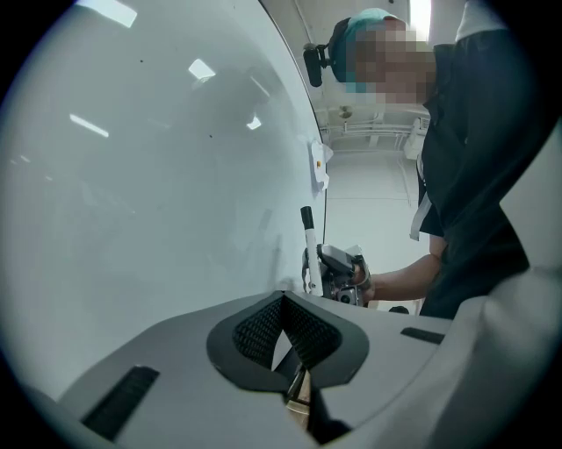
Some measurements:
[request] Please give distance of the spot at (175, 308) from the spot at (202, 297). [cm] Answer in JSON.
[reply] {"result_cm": 2.4}
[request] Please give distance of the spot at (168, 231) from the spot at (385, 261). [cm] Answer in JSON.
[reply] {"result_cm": 225.9}
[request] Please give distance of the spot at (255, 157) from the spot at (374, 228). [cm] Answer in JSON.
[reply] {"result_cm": 215.4}
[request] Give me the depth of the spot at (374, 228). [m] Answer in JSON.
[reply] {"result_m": 1.753}
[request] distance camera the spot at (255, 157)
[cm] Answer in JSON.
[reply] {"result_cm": 15.2}
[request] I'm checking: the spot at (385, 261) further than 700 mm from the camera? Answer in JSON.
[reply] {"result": true}
